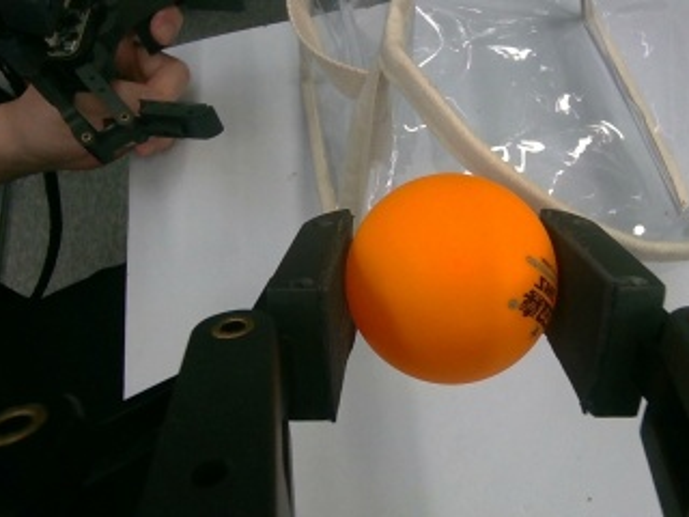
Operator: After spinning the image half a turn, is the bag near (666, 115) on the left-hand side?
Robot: yes
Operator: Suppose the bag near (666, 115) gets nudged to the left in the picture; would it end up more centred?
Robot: yes
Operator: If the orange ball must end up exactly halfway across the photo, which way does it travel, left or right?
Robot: left
